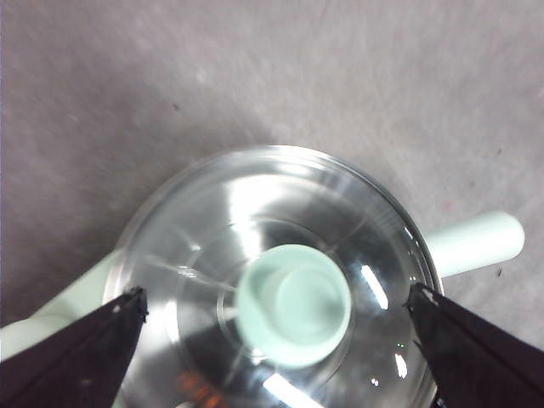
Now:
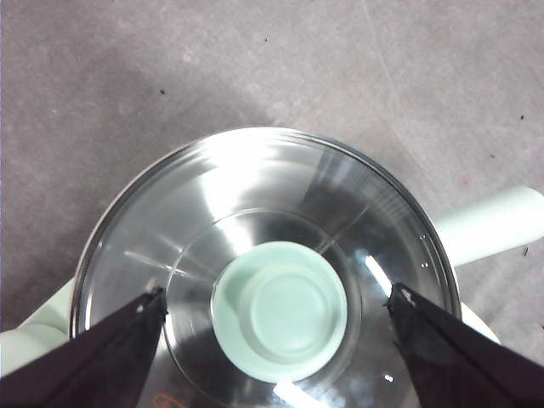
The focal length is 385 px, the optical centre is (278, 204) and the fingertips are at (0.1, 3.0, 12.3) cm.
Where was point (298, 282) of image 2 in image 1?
[316, 278]
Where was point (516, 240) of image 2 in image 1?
[493, 257]
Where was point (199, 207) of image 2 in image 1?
[218, 213]
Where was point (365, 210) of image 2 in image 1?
[362, 223]
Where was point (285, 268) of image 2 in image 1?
[304, 264]
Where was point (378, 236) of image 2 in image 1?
[373, 247]
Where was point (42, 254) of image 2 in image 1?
[53, 251]
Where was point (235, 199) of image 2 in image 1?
[247, 208]
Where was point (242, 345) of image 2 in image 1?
[263, 331]
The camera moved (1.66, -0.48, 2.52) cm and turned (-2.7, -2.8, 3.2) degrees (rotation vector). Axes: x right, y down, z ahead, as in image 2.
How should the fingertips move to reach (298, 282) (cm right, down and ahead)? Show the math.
Same point in image 1: (316, 278)
Lens distortion: small
Without the rotation = (316, 278) rotated by (2.7, 2.8, -3.2) degrees = (338, 257)
Disparity in x = 338 - 298 = 40 px
Pixels from centre = 338 - 278 = 60 px
Depth = (focal length · move right - pixels from centre · move ahead) / disparity = (385 · 1.66 - 60 · 2.52) / 40 = (639.1 - 151.2) / 40 = 487.9 / 40 = 12.2 cm
Right of the camera = (x - centre x) · depth / focal length = (298 - 278) · 12.2 / 385 = 0.6 cm
Down from the camera = (y - centre y) · depth / focal length = (282 - 204) · 12.2 / 385 = 2.5 cm
From the fingertips = (right, down, depth) - fingertips = (0.6, 2.5, 12.2) - (0.1, 3.0, 12.3) = (0.5, -0.5, -0.1) cm
Between the fingers? yes
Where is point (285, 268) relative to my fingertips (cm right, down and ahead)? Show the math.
Same point in image 1: (304, 264)
Lens distortion: small
Without the rotation = (304, 264) rotated by (2.7, 2.8, -3.2) degrees = (326, 244)
Disparity in x = 326 - 285 = 41 px
Pixels from centre = 326 - 278 = 48 px
Depth = (focal length · move right - pixels from centre · move ahead) / disparity = (385 · 1.66 - 48 · 2.52) / 41 = (639.1 - 120.96) / 41 = 518.14 / 41 = 12.6 cm
Right of the camera = (x - centre x) · depth / focal length = (285 - 278) · 12.6 / 385 = 0.2 cm
Down from the camera = (y - centre y) · depth / focal length = (268 - 204) · 12.6 / 385 = 2.1 cm
From the fingertips = (right, down, depth) - fingertips = (0.2, 2.1, 12.6) - (0.1, 3.0, 12.3) = (0.1, -0.9, 0.3) cm
Between the fingers? maybe
